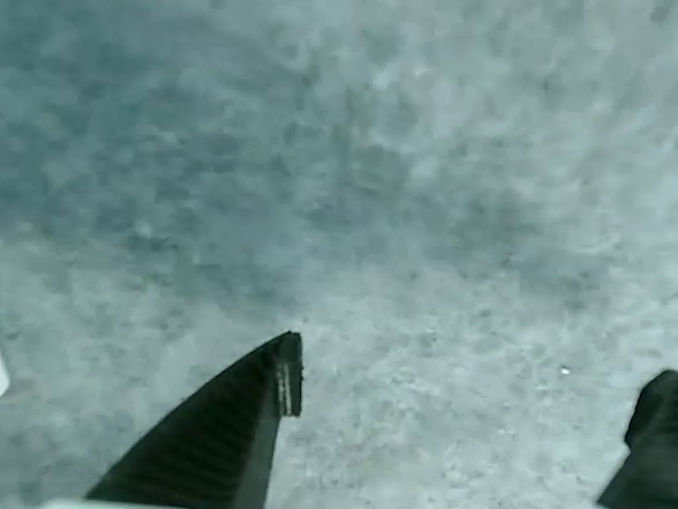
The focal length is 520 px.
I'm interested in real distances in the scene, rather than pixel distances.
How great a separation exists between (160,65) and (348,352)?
7.9 cm

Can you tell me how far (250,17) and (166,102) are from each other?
0.94 inches

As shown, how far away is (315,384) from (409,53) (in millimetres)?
86

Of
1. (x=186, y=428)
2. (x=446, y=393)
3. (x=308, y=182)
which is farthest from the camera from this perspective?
(x=446, y=393)

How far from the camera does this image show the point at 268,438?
0.100 m

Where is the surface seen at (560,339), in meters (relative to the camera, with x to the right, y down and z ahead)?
(0.056, 0.022, 0.131)

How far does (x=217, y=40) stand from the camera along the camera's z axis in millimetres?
100

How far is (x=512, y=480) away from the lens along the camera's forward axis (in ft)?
0.506

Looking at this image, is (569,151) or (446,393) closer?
(569,151)

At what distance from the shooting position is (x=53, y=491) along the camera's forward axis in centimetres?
16.1

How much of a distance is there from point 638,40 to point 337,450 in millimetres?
124

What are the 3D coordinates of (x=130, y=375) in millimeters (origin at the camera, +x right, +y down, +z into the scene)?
(-55, 32, 140)

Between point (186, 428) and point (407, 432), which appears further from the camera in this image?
point (407, 432)

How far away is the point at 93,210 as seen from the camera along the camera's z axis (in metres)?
0.117

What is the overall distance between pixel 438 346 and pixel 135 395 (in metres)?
0.083

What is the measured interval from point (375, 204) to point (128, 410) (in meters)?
0.091

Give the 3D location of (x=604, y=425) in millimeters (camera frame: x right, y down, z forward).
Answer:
(73, 47, 143)

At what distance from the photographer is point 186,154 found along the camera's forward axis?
110mm

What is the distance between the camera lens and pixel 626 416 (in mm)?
142

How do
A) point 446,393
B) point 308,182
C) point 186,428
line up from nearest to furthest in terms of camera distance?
point 186,428, point 308,182, point 446,393

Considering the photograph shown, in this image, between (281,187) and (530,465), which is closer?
(281,187)

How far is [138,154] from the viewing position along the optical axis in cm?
11.0

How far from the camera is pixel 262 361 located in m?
0.109
